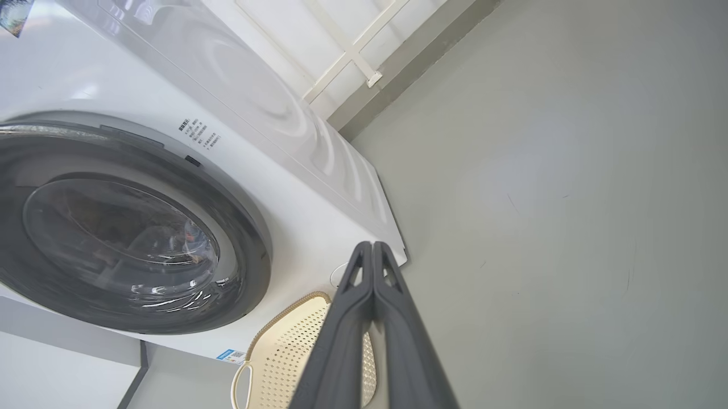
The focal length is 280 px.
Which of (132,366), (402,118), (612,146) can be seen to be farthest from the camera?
(132,366)

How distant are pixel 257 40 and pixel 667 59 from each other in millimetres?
1130

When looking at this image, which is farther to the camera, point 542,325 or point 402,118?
point 402,118

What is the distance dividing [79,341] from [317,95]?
1.690 m

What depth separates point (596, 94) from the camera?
50.7 centimetres

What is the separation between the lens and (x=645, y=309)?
12.08 inches

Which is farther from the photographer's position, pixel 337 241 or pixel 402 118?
pixel 402 118

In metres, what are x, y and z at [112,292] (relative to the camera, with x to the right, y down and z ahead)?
(-0.489, 0.176, 0.523)

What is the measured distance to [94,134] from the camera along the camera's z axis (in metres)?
0.305

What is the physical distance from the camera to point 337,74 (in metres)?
1.109

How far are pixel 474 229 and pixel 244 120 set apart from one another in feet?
1.463

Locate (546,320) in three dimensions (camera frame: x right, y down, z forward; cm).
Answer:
(25.2, 16.2, 37.4)

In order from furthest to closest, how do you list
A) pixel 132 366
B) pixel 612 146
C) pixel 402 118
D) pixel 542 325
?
pixel 132 366 → pixel 402 118 → pixel 612 146 → pixel 542 325

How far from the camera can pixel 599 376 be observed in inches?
11.92

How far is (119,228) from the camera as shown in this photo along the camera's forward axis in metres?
0.494

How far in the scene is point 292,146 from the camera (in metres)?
0.483

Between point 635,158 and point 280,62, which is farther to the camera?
point 280,62

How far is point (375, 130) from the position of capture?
1.083 meters

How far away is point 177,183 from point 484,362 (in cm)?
49.1

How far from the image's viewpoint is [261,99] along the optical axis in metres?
0.504

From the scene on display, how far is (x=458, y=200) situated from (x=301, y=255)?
1.146 feet

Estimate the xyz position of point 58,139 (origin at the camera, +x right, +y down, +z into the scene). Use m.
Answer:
(-0.344, -0.071, 0.297)

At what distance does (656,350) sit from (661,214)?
174 millimetres
